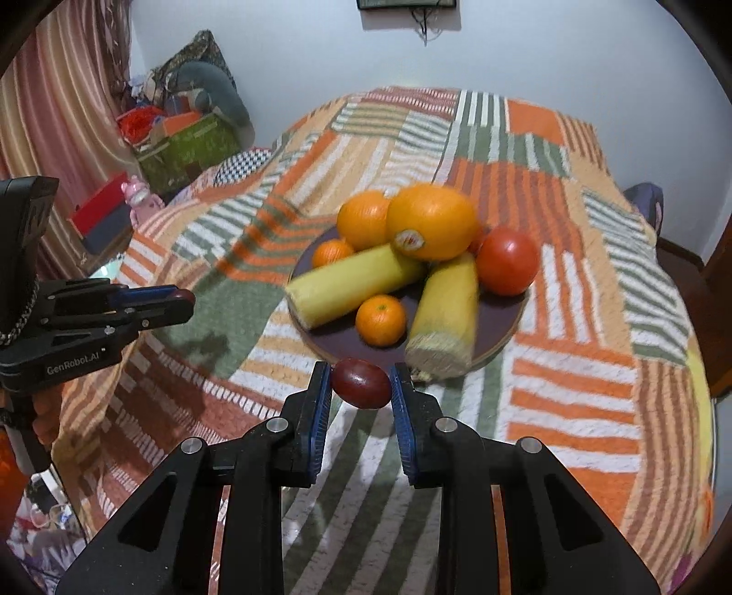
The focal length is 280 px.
farther item, point <282, 161> vs point <342, 271> = point <282, 161>
true distance point <282, 161> to point <257, 262> = 27 cm
distance camera to point <589, 326> = 17 cm
closest to lens, point <257, 262> or point <401, 300> = point <401, 300>
depth order point <339, 496> vs point <280, 266> - farther = point <280, 266>
